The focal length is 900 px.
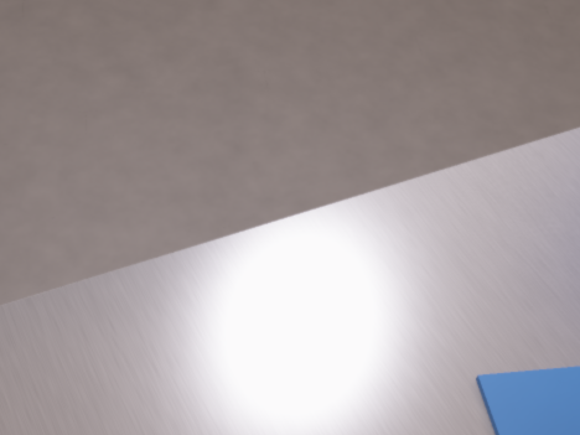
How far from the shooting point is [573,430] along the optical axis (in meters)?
0.426

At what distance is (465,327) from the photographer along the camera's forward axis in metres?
0.465

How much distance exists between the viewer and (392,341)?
0.454 metres

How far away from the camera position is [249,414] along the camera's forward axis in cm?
41.5

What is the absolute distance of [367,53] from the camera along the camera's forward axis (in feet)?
6.502

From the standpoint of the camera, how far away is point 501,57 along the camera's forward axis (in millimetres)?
2037

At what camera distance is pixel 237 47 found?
6.354 feet

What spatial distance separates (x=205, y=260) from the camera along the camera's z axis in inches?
18.65

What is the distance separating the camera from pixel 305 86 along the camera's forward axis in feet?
6.165
